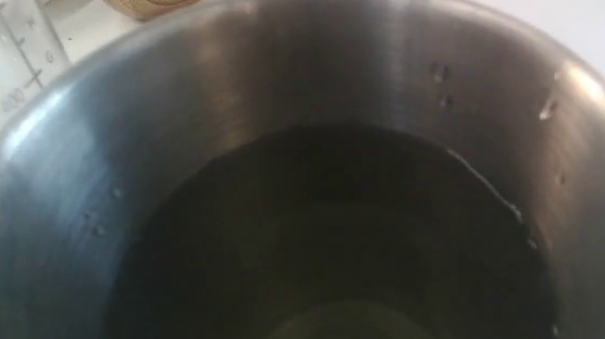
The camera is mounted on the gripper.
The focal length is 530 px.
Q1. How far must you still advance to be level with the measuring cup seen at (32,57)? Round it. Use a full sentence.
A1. Measured along the approach axis, the fingertips are short of the measuring cup seen at (32,57) by 4 cm.

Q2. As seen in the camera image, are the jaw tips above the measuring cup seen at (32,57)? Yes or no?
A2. No.

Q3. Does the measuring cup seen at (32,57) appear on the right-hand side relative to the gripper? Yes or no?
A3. no

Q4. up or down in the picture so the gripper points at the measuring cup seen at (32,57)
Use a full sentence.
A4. The gripper, to aim squarely at the measuring cup seen at (32,57), must move in the image up.

